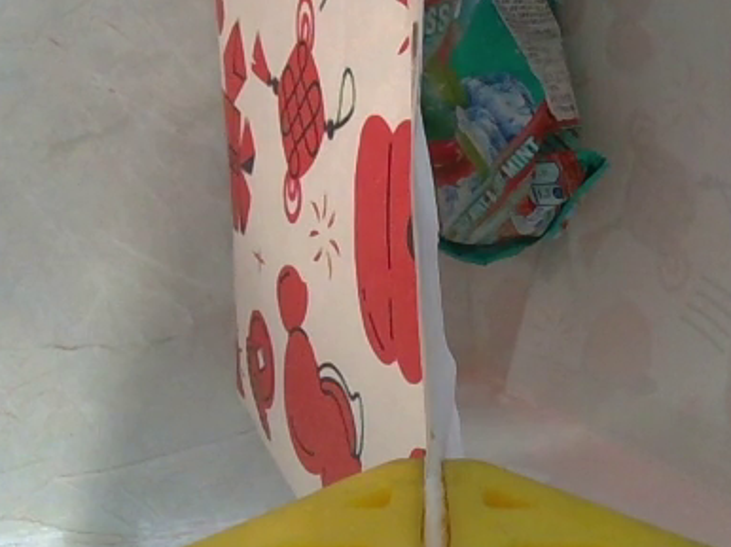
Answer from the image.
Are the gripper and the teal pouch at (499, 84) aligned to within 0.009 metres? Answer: no
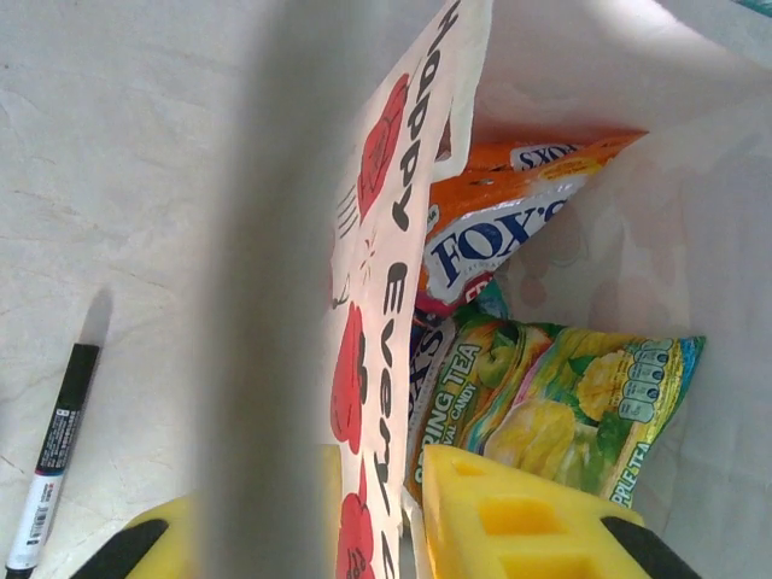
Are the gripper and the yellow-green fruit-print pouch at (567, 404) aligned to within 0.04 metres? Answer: no
